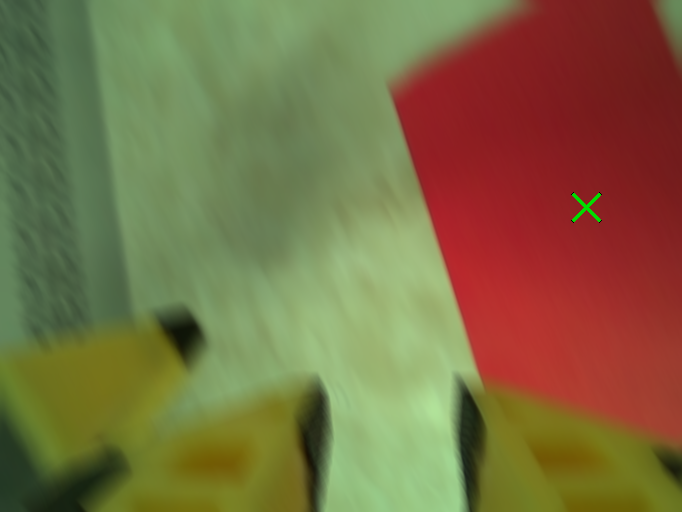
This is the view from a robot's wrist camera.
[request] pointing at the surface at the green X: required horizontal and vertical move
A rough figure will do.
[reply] 6 cm to the right / 1 cm up.
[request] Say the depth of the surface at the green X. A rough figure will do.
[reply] 16 cm.
